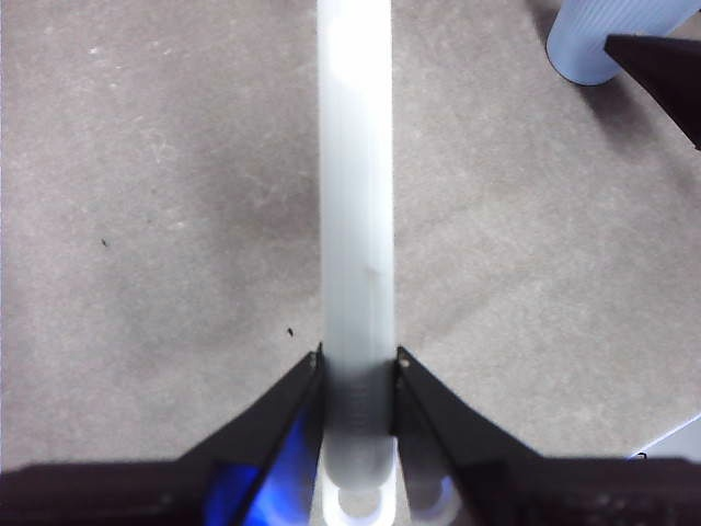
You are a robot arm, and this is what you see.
the cup seen at (596, 44) z-depth (centimeters): 32.2
the handle seen at (356, 196) z-depth (centimeters): 11.3
the spot at (335, 274) z-depth (centimeters): 11.6
